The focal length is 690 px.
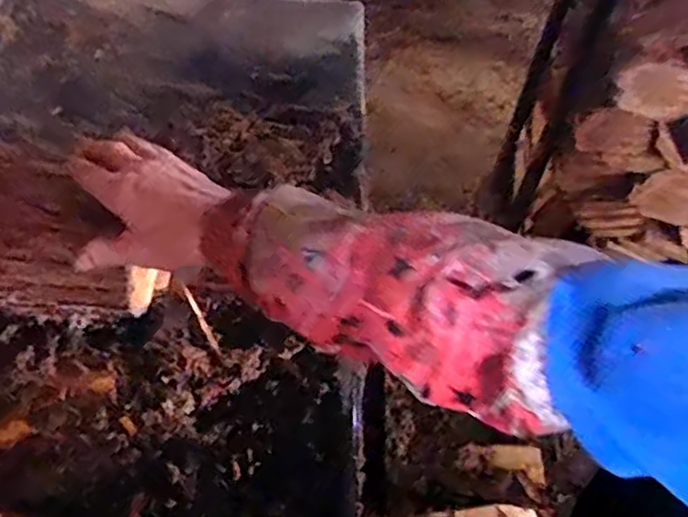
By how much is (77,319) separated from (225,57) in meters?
0.530

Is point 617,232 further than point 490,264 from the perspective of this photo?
Yes

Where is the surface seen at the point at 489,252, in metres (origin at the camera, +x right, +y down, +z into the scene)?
(0.083, -0.003, 0.401)

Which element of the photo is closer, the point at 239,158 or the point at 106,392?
the point at 106,392

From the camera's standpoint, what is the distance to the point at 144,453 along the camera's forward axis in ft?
1.885

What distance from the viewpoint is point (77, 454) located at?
1.867 feet

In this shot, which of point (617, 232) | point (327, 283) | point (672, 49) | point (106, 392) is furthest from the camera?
point (617, 232)

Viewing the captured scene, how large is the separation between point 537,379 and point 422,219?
0.120 metres

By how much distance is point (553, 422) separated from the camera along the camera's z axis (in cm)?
39.7

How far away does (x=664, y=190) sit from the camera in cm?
124.9

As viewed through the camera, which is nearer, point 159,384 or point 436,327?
point 436,327

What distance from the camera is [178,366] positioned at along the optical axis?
616 mm

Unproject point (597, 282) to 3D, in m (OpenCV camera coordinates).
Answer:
(0.136, 0.013, 0.379)

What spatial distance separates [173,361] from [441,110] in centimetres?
208.3

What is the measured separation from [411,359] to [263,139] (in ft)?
1.641

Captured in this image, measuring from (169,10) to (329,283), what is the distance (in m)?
0.757

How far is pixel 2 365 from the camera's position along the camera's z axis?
1.934 feet

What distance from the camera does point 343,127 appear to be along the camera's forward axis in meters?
0.906

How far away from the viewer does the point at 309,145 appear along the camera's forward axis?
2.837 ft

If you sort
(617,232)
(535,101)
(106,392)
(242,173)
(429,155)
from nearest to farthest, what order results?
(106,392) → (242,173) → (617,232) → (535,101) → (429,155)

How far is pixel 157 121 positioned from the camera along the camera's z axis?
887 mm

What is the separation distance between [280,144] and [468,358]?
0.533 meters

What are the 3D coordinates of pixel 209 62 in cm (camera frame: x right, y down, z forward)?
(-19.4, -28.3, 98.3)
